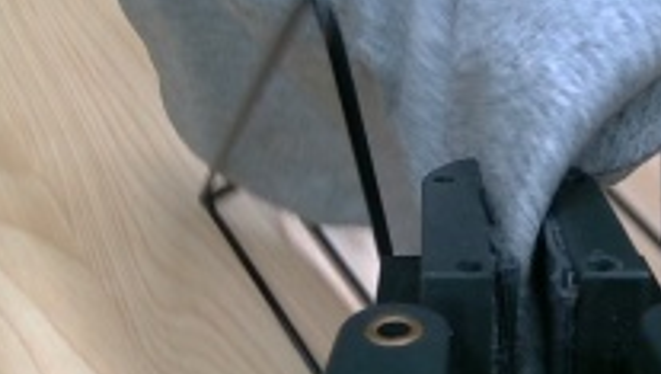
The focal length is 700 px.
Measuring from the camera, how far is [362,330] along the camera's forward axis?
70 millimetres

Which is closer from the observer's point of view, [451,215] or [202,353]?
[451,215]

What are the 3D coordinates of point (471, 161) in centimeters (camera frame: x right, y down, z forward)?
(2.1, -0.4, 10.0)

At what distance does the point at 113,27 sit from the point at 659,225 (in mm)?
288

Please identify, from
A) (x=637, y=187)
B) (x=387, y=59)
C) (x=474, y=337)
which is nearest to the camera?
(x=474, y=337)

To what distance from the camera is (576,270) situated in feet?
0.243

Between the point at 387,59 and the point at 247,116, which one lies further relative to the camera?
the point at 247,116

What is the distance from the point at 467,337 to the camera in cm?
7.6

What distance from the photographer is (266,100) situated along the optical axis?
0.200 meters

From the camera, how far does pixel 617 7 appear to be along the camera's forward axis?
0.287 feet

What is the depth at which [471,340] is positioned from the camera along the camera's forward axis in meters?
0.076

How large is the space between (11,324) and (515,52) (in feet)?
0.822

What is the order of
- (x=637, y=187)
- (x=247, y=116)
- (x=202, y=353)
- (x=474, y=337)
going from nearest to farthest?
(x=474, y=337) → (x=247, y=116) → (x=202, y=353) → (x=637, y=187)

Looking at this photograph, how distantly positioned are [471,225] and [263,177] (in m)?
0.143

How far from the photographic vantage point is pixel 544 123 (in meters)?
0.086

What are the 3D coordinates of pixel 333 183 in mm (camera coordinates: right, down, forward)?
(2, -1, 210)

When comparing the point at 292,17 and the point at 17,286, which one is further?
the point at 17,286

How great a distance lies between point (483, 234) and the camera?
0.081 metres

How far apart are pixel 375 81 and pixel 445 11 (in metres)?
0.028

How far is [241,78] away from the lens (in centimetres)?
19.8

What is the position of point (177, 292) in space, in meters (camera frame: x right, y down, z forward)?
(-0.059, 0.042, 0.290)

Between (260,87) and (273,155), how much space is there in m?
0.034
